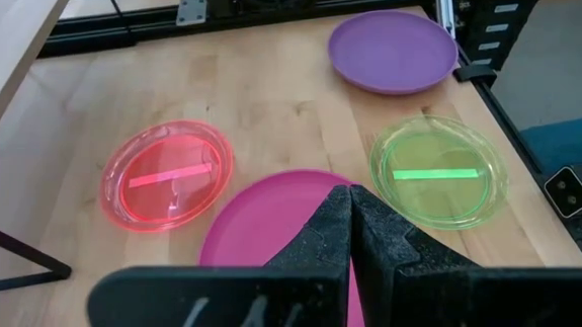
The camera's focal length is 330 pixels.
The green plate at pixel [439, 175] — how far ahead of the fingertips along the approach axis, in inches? About 10.0 inches, forward only.
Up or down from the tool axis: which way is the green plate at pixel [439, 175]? Move down.
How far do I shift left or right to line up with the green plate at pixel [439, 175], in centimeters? 13.1 centimeters right or so.
